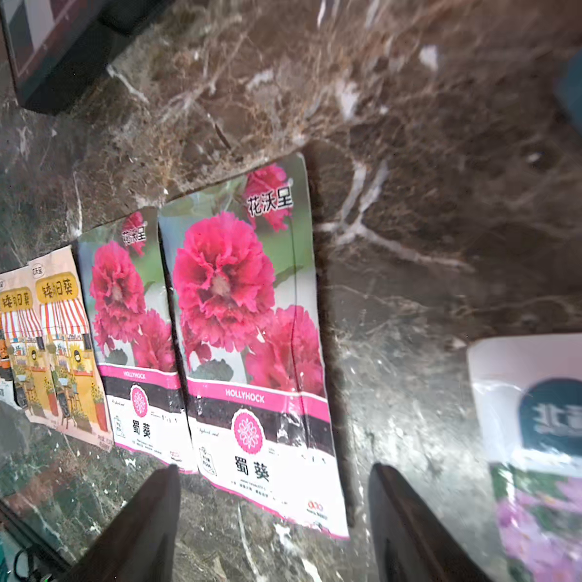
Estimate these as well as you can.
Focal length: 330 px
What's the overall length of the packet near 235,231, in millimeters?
Around 173 millimeters, longest side.
